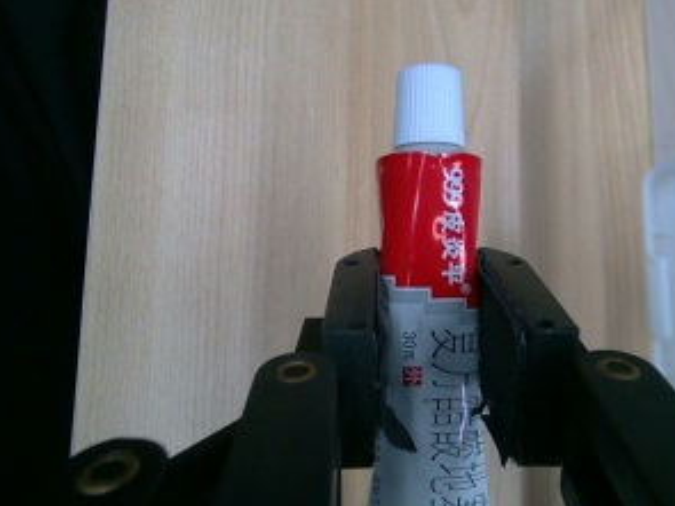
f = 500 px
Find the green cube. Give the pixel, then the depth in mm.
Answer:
I can't find the green cube in this picture.
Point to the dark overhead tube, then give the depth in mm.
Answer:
The camera can't see the dark overhead tube from here.
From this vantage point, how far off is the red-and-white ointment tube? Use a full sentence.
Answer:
From the look of it, the red-and-white ointment tube is 88 mm from the camera.
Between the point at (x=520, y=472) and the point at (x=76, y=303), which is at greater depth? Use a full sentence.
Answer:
Given the point at (x=520, y=472) and the point at (x=76, y=303), the farther one from the lens is the point at (x=76, y=303).
